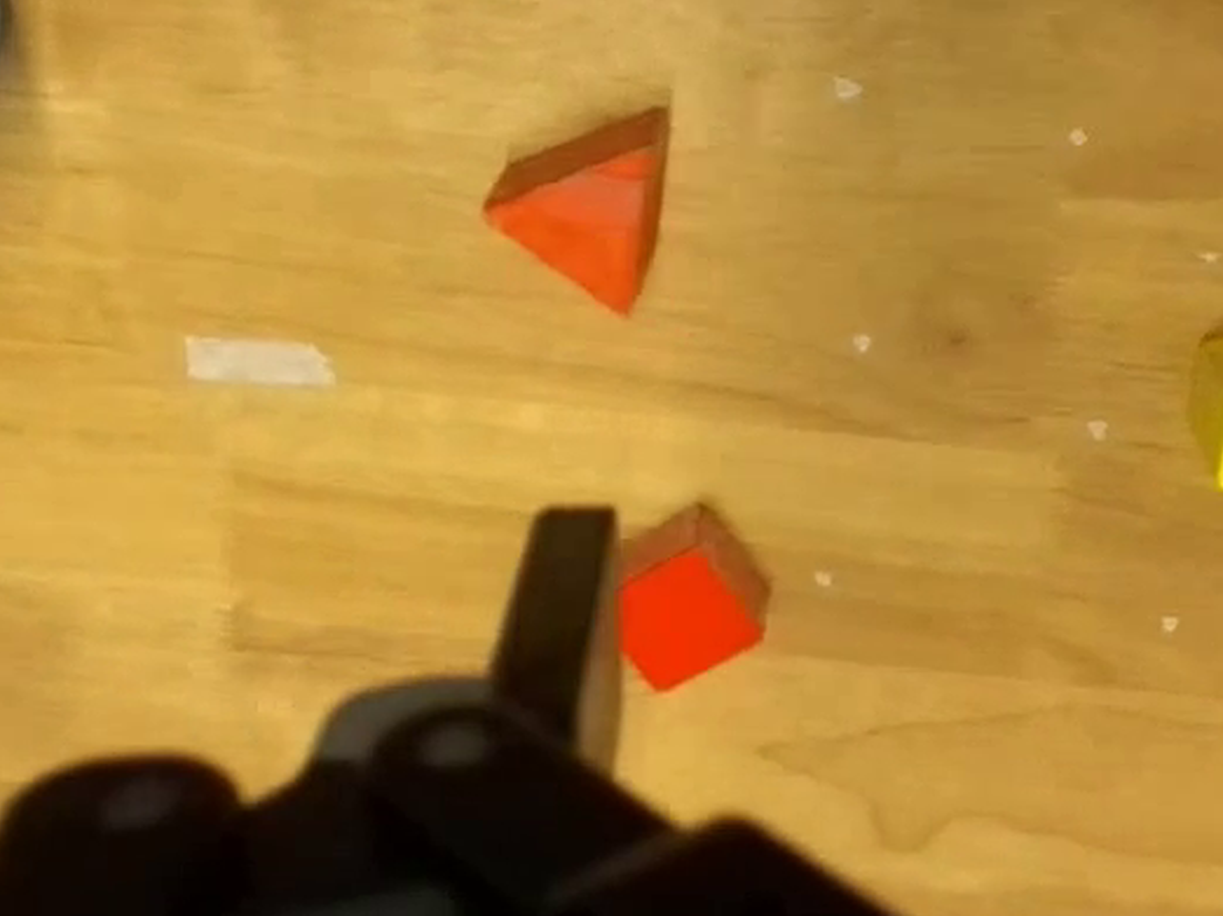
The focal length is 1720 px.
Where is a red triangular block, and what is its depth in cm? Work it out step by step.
Pixel: (568, 200)
Edges: (550, 265), (653, 111)
Span in the image = √((653 - 550)² + (265 - 111)²) = 185 px
Actual span ≈ 5.2 cm
Distance = focal length · actual span / span in the image = 1720 · 5.2 / 185 = 48.3 cm
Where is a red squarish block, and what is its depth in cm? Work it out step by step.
Pixel: (694, 593)
Edges: (647, 530), (720, 661)
Span in the image = √((720 - 647)² + (661 - 530)²) = 150 px
Actual span ≈ 4.5 cm
Distance = focal length · actual span / span in the image = 1720 · 4.5 / 150 = 51.6 cm
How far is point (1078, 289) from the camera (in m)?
0.49
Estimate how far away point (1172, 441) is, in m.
0.51
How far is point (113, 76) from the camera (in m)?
0.48
